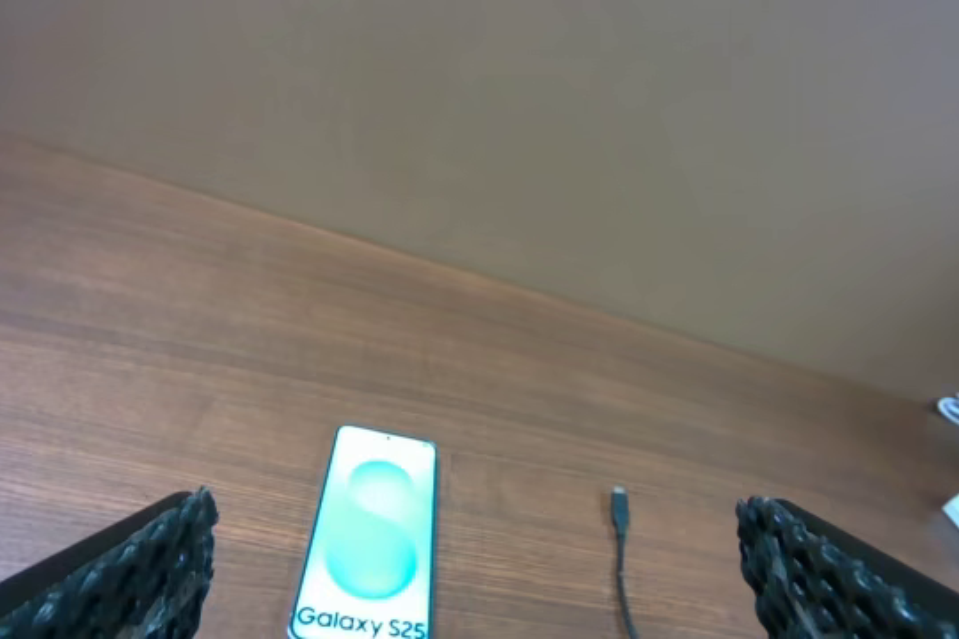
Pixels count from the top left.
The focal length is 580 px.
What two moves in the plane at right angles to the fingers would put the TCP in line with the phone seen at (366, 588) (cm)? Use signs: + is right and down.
-6.2, 18.4
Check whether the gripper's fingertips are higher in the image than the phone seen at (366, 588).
yes
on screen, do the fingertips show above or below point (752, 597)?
above
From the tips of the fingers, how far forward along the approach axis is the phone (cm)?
13.5
